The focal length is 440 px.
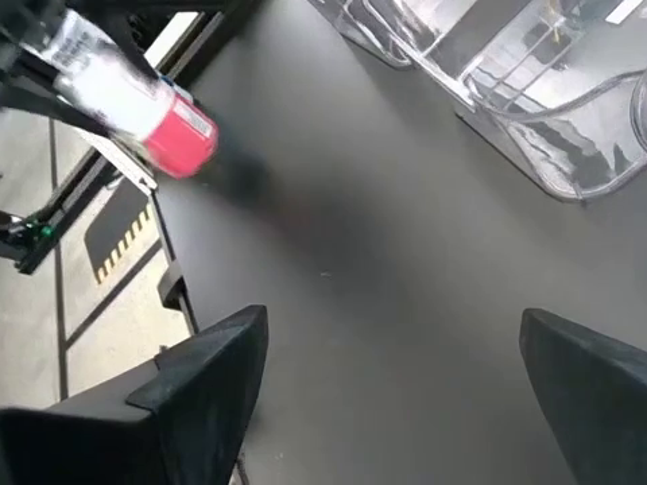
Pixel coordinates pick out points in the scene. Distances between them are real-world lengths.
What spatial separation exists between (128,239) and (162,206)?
1.825 meters

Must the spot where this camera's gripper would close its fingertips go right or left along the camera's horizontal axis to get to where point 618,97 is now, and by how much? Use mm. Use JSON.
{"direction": "right", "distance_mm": 99}

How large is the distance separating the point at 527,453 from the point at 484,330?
0.066 metres

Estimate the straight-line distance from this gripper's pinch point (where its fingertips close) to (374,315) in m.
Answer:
0.191

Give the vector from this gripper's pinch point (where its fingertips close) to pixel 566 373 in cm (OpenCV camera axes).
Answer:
(3.0, 0.7, -2.5)

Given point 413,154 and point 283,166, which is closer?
point 413,154

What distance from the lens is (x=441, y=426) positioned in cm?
24.3

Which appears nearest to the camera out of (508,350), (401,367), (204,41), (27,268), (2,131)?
(508,350)

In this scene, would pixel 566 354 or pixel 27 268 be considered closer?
pixel 566 354

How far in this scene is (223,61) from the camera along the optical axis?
0.551m

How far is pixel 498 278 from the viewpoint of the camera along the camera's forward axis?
0.828 feet

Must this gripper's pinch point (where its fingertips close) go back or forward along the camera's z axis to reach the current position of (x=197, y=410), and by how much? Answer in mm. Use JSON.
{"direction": "back", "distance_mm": 38}

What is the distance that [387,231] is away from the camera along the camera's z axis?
31.3cm

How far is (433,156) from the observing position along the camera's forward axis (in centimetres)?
31.1

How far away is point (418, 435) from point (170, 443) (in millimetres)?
218

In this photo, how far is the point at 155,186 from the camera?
0.542 m

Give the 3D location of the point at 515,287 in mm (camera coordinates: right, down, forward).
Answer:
(111, 26, 245)

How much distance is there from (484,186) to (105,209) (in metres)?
2.536

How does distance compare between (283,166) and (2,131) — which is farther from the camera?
(2,131)

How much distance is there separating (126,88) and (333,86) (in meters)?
0.175

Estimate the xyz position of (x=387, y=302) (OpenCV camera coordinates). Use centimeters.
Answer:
(4.4, 4.0, 29.3)

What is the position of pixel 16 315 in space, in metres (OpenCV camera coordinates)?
(-1.810, 0.436, 2.699)

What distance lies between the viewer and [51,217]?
0.660 m

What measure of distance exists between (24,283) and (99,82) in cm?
297.2

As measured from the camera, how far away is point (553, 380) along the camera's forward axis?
88mm

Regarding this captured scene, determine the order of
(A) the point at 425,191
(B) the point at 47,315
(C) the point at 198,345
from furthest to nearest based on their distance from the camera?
(B) the point at 47,315 > (A) the point at 425,191 > (C) the point at 198,345

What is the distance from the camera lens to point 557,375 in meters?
0.086
